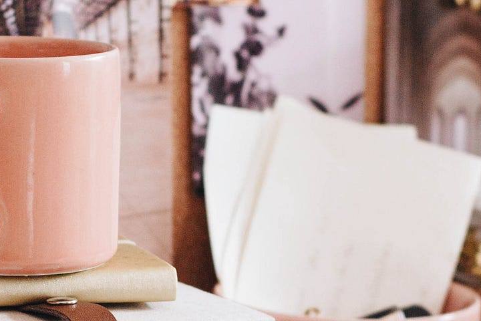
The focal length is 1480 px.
Query: Tell me the distance from the viewpoint to the pink ceramic mug @ [12, 154]. (Unit: metres)
Result: ~0.607 meters
Query: Work out how far the mug rim @ [13, 37] is from the camera's viewpoint. (Unit: metres)
Result: ~0.677 meters
